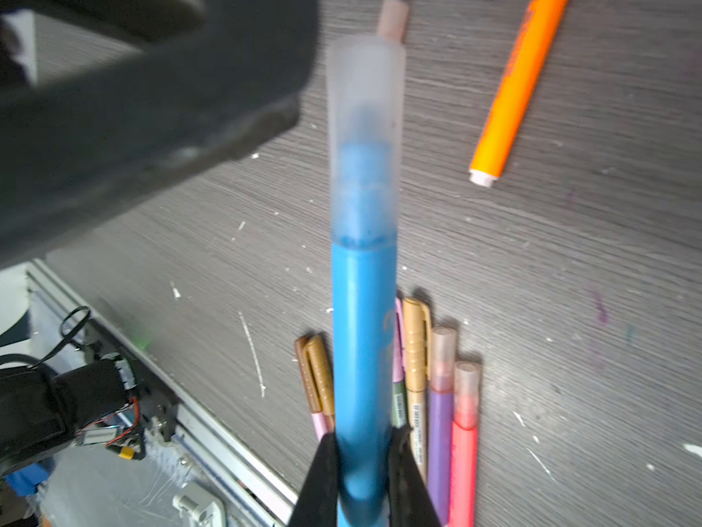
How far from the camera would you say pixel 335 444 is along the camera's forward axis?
8.2cm

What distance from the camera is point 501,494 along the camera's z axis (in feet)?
0.656

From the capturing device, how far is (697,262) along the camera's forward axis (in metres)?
0.138

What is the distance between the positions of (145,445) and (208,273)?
274mm

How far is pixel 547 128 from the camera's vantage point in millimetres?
160

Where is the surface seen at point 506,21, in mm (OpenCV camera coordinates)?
(80, -117, 163)

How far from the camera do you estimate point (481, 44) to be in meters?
0.170

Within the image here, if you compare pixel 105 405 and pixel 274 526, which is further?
pixel 105 405

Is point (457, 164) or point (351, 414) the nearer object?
point (351, 414)

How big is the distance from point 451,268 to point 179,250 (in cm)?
27.7

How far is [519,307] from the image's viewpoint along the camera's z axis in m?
0.179

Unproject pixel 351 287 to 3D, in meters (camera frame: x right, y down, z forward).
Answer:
(0.000, 0.005, 0.068)

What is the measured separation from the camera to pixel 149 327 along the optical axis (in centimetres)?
39.2

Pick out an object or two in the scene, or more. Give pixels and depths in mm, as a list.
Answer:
- blue pen [362,334]: 70 mm

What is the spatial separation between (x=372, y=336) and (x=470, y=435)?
0.162m

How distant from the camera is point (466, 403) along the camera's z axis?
189 mm

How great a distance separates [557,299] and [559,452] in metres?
0.084

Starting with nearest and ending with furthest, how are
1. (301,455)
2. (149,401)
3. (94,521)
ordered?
(301,455) → (149,401) → (94,521)
